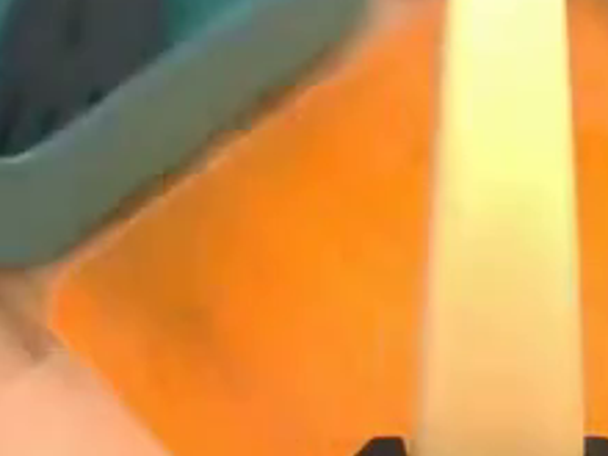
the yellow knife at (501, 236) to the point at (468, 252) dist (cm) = 0.4
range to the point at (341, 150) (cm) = 40.4
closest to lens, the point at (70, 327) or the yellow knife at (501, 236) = yellow knife at (501, 236)
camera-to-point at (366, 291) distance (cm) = 36.9
